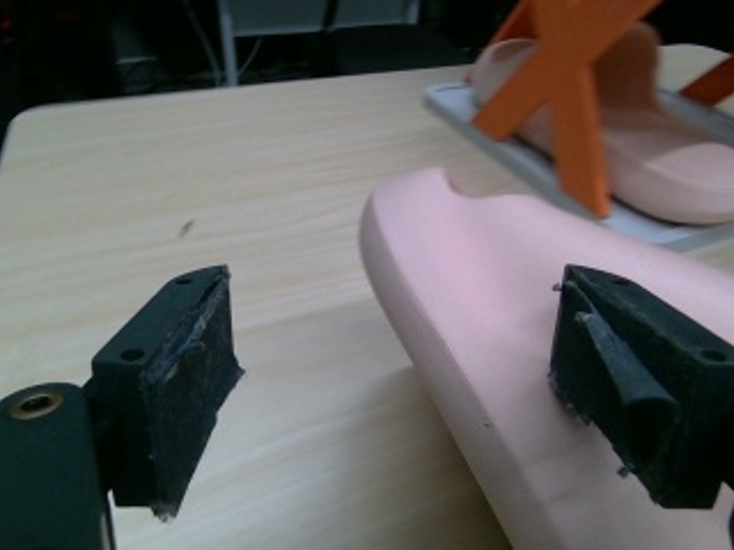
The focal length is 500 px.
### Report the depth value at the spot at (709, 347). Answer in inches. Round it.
3

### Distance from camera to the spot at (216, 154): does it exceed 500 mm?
no

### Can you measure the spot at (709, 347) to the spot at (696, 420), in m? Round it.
0.01

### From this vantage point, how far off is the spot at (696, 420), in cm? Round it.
7

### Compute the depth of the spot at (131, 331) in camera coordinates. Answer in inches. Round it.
3

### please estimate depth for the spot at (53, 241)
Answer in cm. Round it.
28

